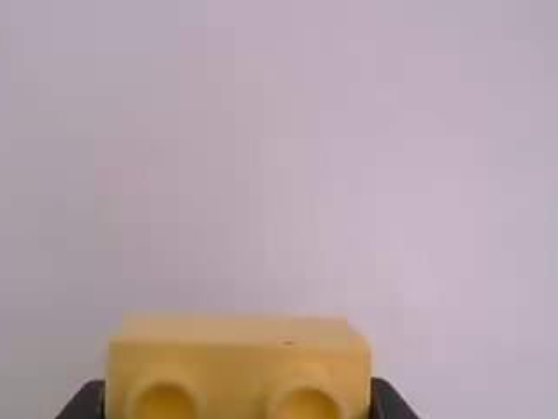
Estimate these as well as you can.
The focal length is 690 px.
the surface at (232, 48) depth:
0.215 meters
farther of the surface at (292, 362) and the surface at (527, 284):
the surface at (527, 284)
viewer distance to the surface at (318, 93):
0.214 meters
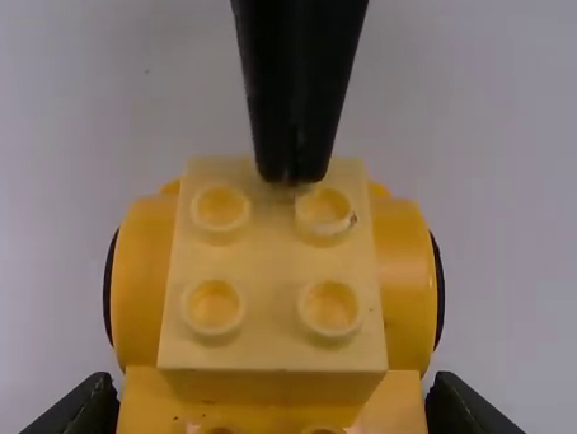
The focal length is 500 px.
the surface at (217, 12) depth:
0.168 meters
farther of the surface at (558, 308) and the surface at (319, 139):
the surface at (558, 308)
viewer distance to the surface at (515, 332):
0.113 meters
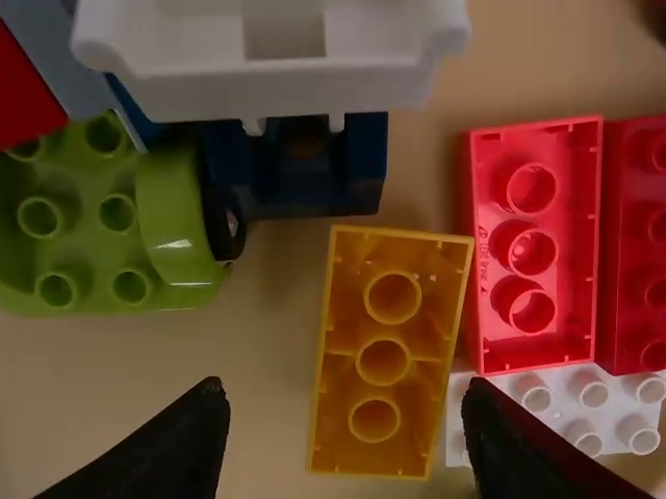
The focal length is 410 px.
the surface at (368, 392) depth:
0.099 meters
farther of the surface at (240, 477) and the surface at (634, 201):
the surface at (240, 477)
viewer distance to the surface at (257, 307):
0.116 meters
